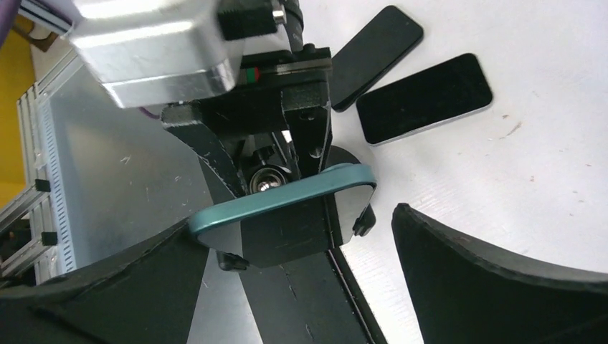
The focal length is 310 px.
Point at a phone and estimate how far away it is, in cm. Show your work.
Location: (444, 92)
Opposite edges: (413, 75), (432, 125)
Size in the image = sqrt((432 - 413)**2 + (125 - 75)**2) = 53 px
Real size ~ 6.7 cm
Depth = focal length * real size / size in the image = 310 * 6.7 / 53 = 39.2 cm
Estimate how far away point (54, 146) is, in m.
0.681
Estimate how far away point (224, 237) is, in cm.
12.8
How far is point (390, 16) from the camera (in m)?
0.401
